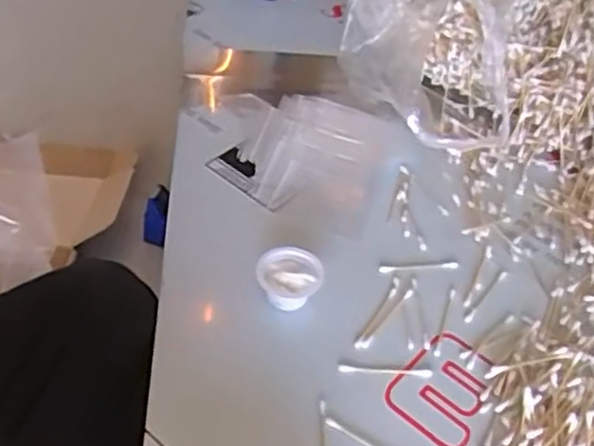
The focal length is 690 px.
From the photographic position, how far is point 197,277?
1.944 feet

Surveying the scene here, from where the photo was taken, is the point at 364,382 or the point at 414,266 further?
the point at 414,266

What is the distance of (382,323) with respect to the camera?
56.9 cm

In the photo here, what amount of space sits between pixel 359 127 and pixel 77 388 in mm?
382

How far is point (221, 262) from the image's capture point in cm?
60.7

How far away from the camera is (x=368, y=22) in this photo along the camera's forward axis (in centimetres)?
77.9

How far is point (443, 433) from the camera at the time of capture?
508 millimetres

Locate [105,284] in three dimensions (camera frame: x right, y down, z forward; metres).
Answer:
(-0.154, 0.049, 0.561)

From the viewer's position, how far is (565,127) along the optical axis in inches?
28.27

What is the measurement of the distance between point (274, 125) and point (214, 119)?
0.218 ft

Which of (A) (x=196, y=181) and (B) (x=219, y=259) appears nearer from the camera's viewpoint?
(B) (x=219, y=259)

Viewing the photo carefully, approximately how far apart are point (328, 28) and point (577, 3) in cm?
34.6

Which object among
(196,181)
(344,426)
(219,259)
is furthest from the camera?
(196,181)

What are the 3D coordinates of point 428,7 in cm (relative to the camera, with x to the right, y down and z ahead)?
(13.9, -22.7, 72.8)

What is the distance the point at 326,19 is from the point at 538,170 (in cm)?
37.0

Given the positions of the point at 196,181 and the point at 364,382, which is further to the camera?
the point at 196,181

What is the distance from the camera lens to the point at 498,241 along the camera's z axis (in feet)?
2.096

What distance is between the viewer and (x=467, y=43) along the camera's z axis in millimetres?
727

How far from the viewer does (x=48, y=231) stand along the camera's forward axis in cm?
109.7

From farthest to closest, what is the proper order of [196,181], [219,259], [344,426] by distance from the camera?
[196,181], [219,259], [344,426]

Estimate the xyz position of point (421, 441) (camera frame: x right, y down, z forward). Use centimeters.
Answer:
(9.0, 15.9, 50.1)

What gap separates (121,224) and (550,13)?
2.508 ft

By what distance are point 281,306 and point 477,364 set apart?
163 millimetres
